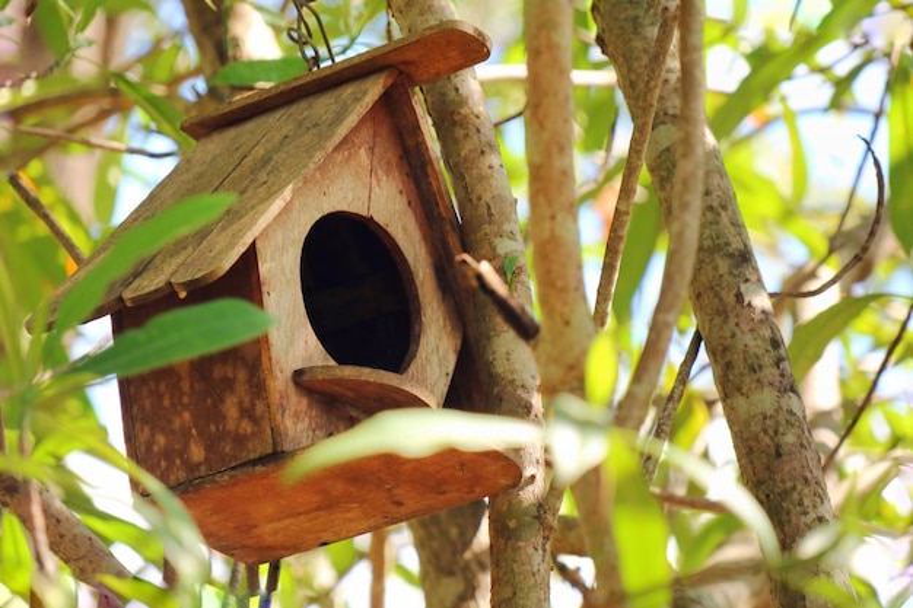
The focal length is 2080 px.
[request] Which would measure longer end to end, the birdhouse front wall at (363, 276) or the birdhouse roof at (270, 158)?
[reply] the birdhouse roof
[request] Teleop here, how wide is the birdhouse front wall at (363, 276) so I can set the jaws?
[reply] 91 mm
